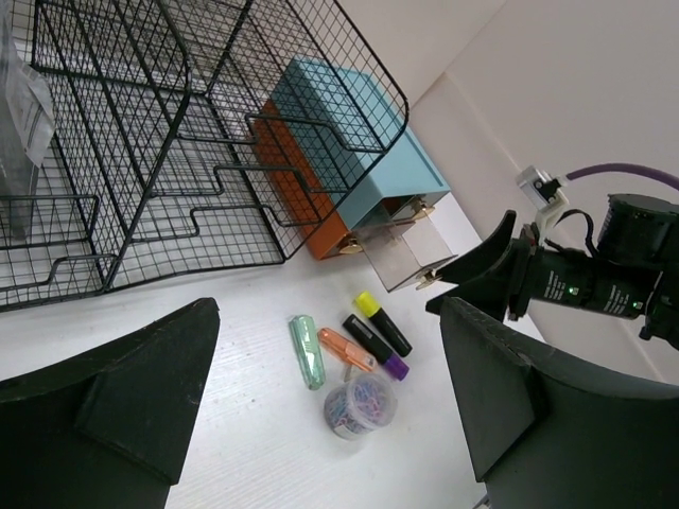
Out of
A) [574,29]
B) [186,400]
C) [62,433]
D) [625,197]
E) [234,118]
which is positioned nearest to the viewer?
[62,433]

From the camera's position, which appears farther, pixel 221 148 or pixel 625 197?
pixel 221 148

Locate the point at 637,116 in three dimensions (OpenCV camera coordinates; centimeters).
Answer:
(50.2, -24.6, 69.9)

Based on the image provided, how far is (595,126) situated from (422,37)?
36.2cm

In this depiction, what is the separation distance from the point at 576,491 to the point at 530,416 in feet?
0.044

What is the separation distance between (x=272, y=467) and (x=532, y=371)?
372mm

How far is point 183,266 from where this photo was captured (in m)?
0.450

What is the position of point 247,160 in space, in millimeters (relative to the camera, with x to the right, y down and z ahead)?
(-137, -145, 600)

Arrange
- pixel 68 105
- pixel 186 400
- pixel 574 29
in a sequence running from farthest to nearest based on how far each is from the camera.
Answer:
pixel 574 29
pixel 68 105
pixel 186 400

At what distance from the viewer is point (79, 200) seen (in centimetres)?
41.7

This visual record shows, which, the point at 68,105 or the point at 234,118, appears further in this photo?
the point at 234,118

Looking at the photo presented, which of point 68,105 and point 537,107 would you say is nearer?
point 68,105

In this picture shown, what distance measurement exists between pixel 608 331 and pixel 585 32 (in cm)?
54.5

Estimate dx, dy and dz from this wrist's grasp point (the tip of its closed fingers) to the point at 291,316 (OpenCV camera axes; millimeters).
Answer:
(-56, 51, 349)

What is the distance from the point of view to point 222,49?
0.582 metres

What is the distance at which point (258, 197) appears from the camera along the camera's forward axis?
570 mm

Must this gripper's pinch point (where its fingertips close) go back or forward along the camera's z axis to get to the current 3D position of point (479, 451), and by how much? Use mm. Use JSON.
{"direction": "back", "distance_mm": 42}

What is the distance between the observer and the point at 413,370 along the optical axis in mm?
570

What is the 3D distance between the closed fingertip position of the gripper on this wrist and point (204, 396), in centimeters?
29.3

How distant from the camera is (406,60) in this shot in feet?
2.763

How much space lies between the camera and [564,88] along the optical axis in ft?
2.531

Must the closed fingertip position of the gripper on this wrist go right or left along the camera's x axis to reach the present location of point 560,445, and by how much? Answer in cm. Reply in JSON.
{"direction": "right", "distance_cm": 4.1}

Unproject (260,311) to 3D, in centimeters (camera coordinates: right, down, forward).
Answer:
(-9.4, 5.8, 47.8)

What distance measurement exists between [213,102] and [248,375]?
1.377ft

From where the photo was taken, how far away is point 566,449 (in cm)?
6.5

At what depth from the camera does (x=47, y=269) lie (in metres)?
0.368

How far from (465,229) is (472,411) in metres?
0.818
